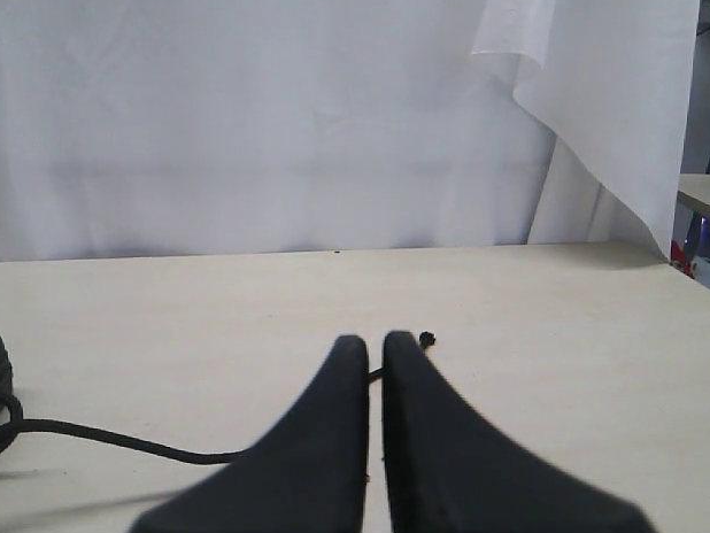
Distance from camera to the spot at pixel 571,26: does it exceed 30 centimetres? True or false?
true
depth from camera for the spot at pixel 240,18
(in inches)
roughly 24.6 inches
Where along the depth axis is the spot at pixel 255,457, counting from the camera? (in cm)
roughly 7.2 centimetres
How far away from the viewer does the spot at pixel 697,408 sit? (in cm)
roughly 49.9 centimetres
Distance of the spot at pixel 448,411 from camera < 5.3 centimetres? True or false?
false
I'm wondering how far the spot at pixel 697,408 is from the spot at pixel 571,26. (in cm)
roughly 44.7 centimetres
